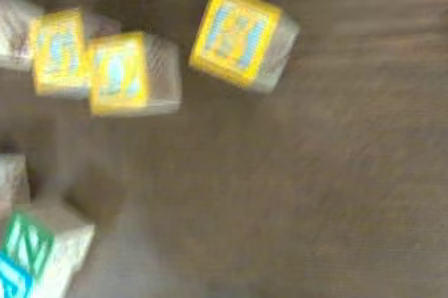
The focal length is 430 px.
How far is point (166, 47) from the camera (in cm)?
21.4
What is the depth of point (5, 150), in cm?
26.1
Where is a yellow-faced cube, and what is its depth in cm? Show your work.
Position in the image: (241, 36)
Opposite edges: (200, 23), (287, 58)
Size in pixels = sqrt((287 - 200)**2 + (58 - 23)**2) = 94 px
True size ~ 4.2 cm
Depth = focal length * true size / size in pixels = 430 * 4.2 / 94 = 19.2 cm
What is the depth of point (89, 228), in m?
0.245
